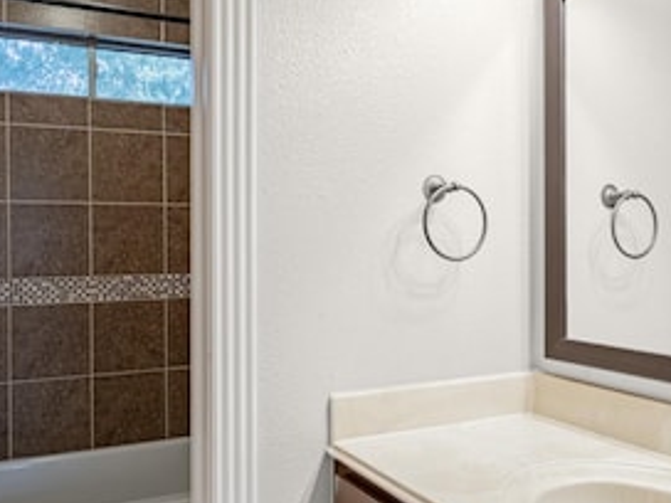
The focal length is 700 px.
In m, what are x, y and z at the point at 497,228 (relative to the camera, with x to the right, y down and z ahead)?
(0.38, -0.05, 1.63)

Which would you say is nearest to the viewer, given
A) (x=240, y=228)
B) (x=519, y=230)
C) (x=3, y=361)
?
(x=240, y=228)

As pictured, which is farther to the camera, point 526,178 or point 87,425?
point 87,425

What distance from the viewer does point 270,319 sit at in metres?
1.40

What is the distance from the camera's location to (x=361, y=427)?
1458 mm

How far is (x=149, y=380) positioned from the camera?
3173mm

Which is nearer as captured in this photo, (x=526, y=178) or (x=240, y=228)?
(x=240, y=228)

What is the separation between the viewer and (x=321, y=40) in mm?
1444

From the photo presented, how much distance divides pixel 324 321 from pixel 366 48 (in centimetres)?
58

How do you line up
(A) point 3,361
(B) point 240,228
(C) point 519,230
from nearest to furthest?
(B) point 240,228 → (C) point 519,230 → (A) point 3,361

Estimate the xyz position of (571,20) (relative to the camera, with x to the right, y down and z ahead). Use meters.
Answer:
(0.54, -0.52, 1.58)

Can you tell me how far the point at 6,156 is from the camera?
2.91m

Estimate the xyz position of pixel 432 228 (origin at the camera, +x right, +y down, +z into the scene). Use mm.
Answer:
(220, -50, 1550)

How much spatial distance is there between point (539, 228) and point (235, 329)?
0.77 metres

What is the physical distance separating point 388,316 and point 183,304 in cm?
192

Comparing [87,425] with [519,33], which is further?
[87,425]

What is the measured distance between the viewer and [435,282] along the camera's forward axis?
1.56 metres

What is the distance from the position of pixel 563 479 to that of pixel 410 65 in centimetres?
90

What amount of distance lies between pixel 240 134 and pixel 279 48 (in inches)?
7.9

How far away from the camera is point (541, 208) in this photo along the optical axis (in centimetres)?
165

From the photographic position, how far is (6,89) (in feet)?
9.52

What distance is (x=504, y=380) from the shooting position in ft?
5.31

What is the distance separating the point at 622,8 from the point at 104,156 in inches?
88.8
